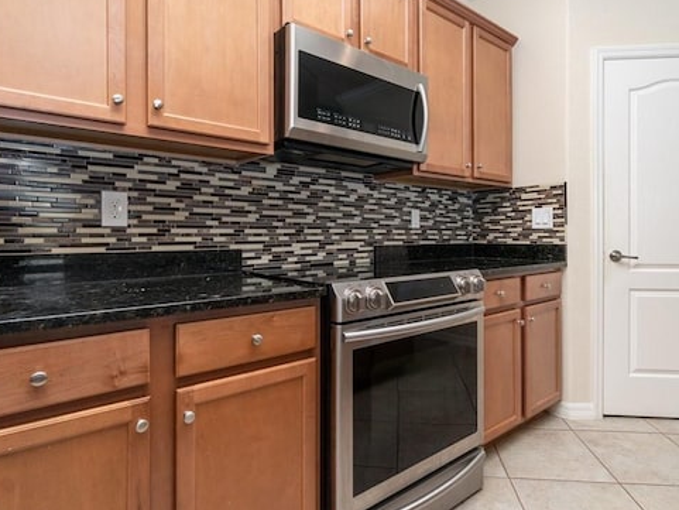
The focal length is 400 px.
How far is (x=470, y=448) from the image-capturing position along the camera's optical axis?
5.55 ft

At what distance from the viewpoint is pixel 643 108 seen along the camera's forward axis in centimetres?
223

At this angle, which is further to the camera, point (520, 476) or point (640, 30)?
point (640, 30)

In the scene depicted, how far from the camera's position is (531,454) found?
1.97 metres

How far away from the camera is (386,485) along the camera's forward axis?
4.57 ft

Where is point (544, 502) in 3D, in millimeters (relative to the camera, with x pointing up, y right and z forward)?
(-983, 822, 1603)

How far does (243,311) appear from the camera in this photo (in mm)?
1118

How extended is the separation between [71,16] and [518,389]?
2309mm

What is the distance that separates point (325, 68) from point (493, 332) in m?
1.39

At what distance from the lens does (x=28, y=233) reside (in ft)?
4.34

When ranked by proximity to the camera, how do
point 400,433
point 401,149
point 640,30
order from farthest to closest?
point 640,30, point 401,149, point 400,433

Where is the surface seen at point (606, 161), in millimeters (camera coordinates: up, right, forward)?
(556, 1594, 2280)

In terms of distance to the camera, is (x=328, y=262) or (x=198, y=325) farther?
(x=328, y=262)

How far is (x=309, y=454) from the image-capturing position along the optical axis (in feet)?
4.13

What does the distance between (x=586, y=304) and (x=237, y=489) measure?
2137mm

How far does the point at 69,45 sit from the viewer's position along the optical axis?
110cm

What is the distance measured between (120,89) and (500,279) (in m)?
1.69

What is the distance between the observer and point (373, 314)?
4.36 feet

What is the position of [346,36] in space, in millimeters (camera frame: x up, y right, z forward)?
(917, 34, 1645)

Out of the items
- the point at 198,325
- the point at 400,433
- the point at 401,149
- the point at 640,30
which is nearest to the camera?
the point at 198,325

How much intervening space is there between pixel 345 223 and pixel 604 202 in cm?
157

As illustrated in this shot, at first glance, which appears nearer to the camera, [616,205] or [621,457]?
[621,457]

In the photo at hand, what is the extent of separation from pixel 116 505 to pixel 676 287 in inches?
110
